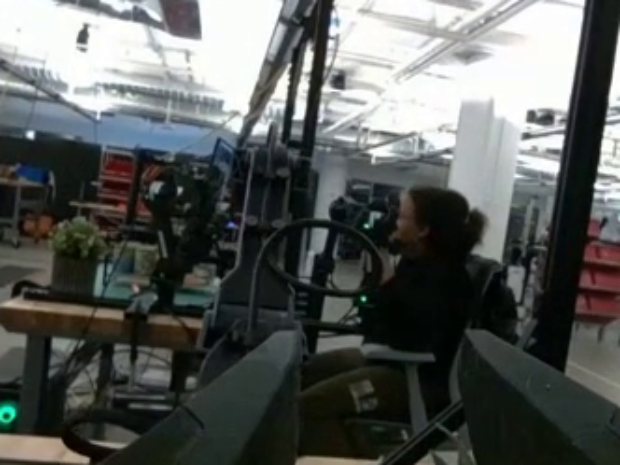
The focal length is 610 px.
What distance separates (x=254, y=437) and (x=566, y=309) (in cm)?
73.8

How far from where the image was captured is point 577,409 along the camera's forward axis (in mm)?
72

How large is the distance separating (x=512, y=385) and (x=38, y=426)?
203.5 cm

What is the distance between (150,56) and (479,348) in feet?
19.375

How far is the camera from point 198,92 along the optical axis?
5.651 meters

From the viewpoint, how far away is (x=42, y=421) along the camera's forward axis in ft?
6.090

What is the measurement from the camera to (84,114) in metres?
5.658

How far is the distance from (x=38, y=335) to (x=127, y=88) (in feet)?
14.285

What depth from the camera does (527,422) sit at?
76mm

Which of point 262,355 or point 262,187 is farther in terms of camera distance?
point 262,187

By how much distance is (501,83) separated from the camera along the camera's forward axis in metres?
4.941

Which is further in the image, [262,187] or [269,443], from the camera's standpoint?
[262,187]

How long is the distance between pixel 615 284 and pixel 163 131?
4.444m

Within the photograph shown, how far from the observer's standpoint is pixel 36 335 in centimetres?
166.9

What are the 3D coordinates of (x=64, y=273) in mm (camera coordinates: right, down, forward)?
(-771, 131, 1925)

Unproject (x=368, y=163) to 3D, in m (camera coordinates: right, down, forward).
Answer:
(0.560, -0.647, 5.716)

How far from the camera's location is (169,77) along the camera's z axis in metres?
5.628

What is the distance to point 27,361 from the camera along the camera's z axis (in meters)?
1.779

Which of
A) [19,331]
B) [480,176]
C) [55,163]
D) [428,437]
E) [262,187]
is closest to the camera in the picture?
[262,187]

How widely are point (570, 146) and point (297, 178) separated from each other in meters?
0.341

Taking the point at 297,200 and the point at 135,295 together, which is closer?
the point at 297,200

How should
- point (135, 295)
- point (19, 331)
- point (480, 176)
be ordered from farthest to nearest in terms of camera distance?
point (480, 176) → point (135, 295) → point (19, 331)

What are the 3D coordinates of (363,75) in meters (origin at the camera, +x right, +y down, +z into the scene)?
(0.485, -1.406, 5.477)
